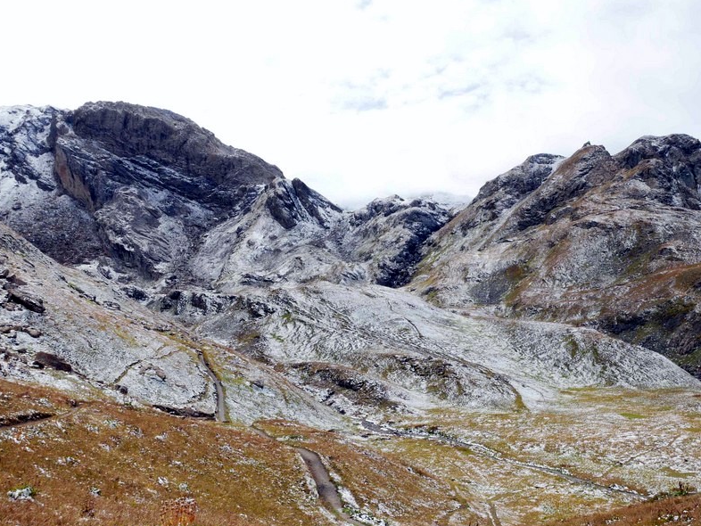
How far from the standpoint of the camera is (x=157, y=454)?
43.6 m

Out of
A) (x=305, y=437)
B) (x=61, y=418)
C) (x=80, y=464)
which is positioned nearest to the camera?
(x=80, y=464)

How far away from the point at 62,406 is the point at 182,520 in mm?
24971

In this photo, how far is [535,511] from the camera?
59946 mm

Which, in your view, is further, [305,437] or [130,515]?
[305,437]

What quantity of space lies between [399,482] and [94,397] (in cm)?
3871

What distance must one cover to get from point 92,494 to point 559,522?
33740 millimetres

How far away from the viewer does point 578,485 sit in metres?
69.9

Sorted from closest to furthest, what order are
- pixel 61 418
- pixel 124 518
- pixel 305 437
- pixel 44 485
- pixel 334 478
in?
pixel 124 518 < pixel 44 485 < pixel 61 418 < pixel 334 478 < pixel 305 437

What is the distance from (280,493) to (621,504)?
4354 centimetres

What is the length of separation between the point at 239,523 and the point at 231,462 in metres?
19.1

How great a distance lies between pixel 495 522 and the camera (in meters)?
54.0

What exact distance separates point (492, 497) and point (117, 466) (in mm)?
49243

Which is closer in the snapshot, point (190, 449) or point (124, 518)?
point (124, 518)

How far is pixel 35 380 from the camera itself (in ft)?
218

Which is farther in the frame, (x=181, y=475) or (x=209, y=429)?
(x=209, y=429)

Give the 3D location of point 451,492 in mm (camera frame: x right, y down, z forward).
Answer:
(13176, 29474, 63688)

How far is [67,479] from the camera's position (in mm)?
32967

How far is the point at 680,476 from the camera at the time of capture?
232 ft

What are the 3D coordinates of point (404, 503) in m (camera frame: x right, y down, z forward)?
(5.97, 25.64, 53.46)

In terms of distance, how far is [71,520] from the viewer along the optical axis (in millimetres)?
21656

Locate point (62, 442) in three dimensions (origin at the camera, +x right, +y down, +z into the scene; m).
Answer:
(-19.74, 12.72, 38.18)

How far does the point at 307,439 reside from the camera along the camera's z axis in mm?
71833
